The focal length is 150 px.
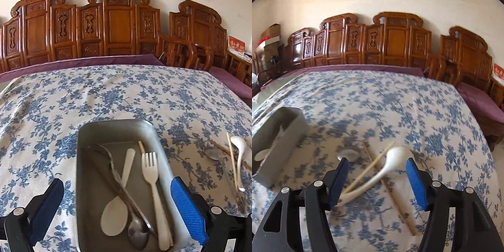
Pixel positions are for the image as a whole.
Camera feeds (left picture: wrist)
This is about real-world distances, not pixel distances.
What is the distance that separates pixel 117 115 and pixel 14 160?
0.245 metres

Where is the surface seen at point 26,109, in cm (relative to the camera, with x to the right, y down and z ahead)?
(-27.9, -5.4, 36.7)

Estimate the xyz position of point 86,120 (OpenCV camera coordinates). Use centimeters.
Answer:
(-8.9, -1.2, 33.6)

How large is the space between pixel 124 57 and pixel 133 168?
1.072 metres

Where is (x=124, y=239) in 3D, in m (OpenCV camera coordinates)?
(0.000, 0.146, 0.159)

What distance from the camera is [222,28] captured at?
1.146 m

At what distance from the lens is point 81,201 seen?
0.179 m

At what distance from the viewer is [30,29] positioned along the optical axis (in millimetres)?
928

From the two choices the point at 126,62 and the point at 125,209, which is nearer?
the point at 125,209

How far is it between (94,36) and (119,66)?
0.699 metres

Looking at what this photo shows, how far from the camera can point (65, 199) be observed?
0.639 ft

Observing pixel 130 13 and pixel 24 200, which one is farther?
pixel 130 13

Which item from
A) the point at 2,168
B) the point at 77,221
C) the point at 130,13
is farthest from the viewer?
the point at 130,13

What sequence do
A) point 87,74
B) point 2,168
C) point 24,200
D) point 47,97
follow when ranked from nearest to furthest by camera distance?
point 24,200 < point 2,168 < point 47,97 < point 87,74

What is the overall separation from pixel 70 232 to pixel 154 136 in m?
0.191

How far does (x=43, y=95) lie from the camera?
421mm

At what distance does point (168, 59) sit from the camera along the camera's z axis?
1.024m

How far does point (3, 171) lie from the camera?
0.213m

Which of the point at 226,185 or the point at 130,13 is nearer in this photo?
the point at 226,185

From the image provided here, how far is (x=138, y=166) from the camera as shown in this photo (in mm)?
251

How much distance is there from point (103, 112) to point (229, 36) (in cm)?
176.5

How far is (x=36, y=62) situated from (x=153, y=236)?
1.404m

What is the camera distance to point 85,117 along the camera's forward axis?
1.132ft
